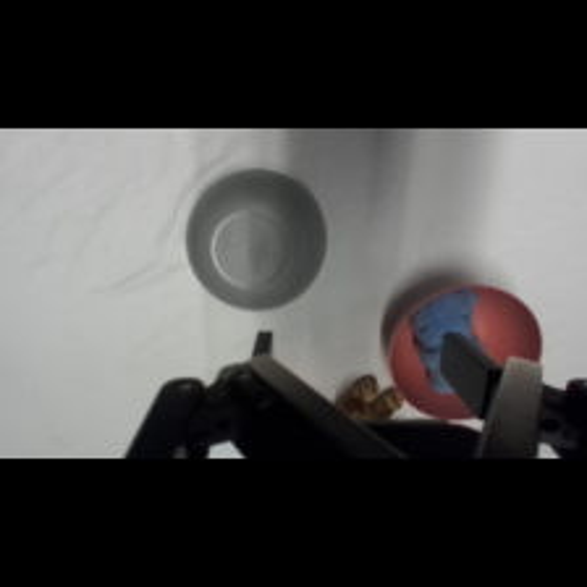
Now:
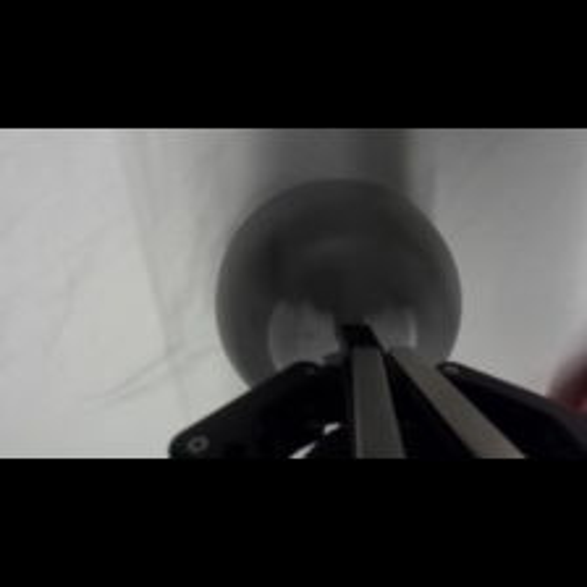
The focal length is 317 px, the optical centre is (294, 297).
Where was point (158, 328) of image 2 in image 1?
[150, 247]
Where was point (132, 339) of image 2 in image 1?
[133, 252]
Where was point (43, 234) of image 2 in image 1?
[89, 179]
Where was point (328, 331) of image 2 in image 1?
[242, 244]
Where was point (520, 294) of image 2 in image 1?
[364, 252]
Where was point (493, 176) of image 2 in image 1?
[349, 181]
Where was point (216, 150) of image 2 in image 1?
[198, 145]
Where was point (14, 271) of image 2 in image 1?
[67, 199]
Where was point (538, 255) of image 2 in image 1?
[373, 229]
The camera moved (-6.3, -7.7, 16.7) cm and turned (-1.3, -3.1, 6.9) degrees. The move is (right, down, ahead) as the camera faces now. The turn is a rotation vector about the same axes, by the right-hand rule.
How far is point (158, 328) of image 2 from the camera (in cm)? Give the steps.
Same point in image 1: (150, 247)
Lens distortion: small
Corrected for the turn = (150, 247) rotated by (1.3, 3.1, -6.9) degrees = (165, 257)
Parallax in y = 257 − 328 = -71 px
Pixels from centre = 257 − 297 = -40 px
Depth = (focal length × move down − pixels from centre × move ahead) / parallax = (317 × (-7.7) − (-40) × 16.7) / (-71) = (-2440.9 − (-668)) / (-71) = -1772.9 / (-71) = 25.0 cm
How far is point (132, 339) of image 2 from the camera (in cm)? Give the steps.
Same point in image 1: (133, 252)
Lens distortion: small
Corrected for the turn = (133, 252) rotated by (1.3, 3.1, -6.9) degrees = (149, 264)
Parallax in y = 264 − 339 = -75 px
Pixels from centre = 264 − 297 = -33 px
Depth = (focal length × move down − pixels from centre × move ahead) / parallax = (317 × (-7.7) − (-33) × 16.7) / (-75) = (-2440.9 − (-551.1)) / (-75) = -1889.8 / (-75) = 25.2 cm
